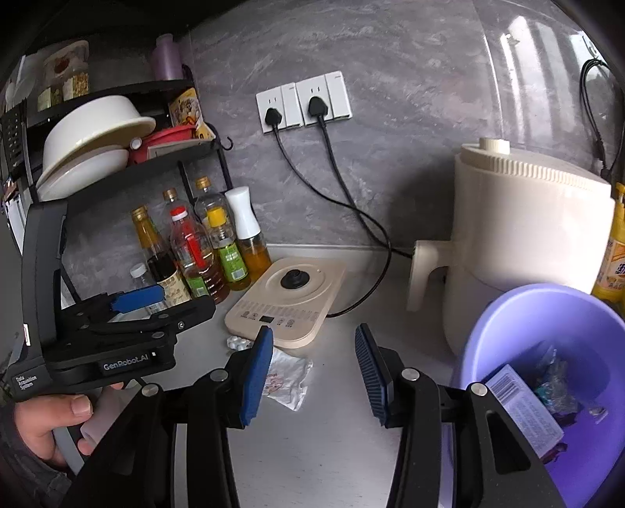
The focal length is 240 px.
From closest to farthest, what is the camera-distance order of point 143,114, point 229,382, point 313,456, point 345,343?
point 229,382 < point 313,456 < point 345,343 < point 143,114

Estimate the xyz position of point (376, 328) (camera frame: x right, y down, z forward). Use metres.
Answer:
(0.098, 0.093, 0.353)

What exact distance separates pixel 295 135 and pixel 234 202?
0.174 meters

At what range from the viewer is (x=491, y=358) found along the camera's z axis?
0.493ft

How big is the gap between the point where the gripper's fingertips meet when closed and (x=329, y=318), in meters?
0.269

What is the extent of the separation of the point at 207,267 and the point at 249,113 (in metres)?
0.326

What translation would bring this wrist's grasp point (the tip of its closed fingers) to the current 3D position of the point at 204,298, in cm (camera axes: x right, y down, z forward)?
(-8.0, -1.4, 3.4)

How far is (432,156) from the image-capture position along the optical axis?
32.8cm

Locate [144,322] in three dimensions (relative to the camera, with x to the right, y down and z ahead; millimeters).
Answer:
(-101, 33, 116)

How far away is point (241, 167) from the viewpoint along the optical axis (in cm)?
47.7

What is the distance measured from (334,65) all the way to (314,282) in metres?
0.398

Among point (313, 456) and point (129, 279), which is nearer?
point (313, 456)

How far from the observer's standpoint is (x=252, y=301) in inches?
16.85

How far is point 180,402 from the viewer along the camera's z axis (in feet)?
0.203

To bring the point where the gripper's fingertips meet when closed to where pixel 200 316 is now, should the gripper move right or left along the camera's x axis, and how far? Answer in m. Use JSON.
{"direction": "left", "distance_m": 0.082}

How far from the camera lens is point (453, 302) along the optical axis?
10.37 inches

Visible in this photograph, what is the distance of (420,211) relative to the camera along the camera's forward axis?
38.8 cm

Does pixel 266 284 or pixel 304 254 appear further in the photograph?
pixel 304 254

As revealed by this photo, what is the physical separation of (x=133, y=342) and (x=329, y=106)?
1.348ft

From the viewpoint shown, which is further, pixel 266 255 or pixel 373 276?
pixel 266 255

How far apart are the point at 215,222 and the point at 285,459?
1.371ft

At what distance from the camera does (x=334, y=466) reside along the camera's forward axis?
18.9 cm

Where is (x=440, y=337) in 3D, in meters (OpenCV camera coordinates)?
(0.187, 0.102, 0.305)

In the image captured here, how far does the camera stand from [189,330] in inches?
16.72

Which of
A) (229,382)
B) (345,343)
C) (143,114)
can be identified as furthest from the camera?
(143,114)

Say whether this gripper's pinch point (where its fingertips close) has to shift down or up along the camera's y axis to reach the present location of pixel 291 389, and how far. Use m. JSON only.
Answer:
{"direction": "down", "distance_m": 0.124}

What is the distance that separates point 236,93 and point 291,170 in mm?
212
